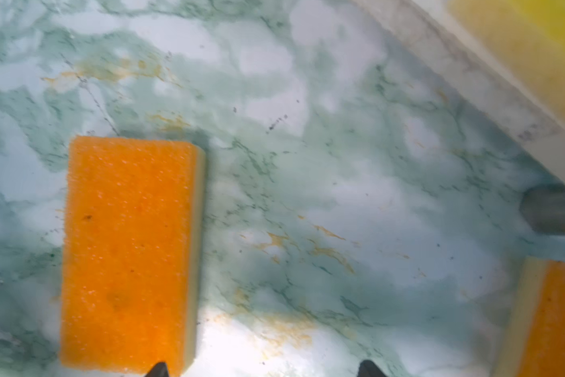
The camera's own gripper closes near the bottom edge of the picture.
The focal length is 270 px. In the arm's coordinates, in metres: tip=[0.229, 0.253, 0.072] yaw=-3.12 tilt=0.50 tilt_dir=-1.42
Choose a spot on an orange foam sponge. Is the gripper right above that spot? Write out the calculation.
Orange foam sponge: at (135, 182)
Where the gripper would land: (267, 317)
Gap right in the picture ≈ -0.067 m
Gap up in the picture ≈ 0.071 m
Picture right, in the arm's axes = (cos(yaw), sin(yaw)) = (cos(-3.12), sin(-3.12)) = (-1.000, -0.022)
Picture up, in the arm's axes = (-sin(yaw), cos(yaw)) = (0.022, -1.000)
Move = gap right · picture right + gap up · picture up = -0.067 · (-1.000, -0.022) + 0.071 · (0.022, -1.000) = (0.069, -0.070) m
New position = tip + move = (0.229, 0.253) + (0.069, -0.070) = (0.298, 0.183) m
Distance to move = √(0.069² + (-0.070)²) = 0.098 m
Lined up (within 0.02 m)? 0.098 ≥ 0.02, so no
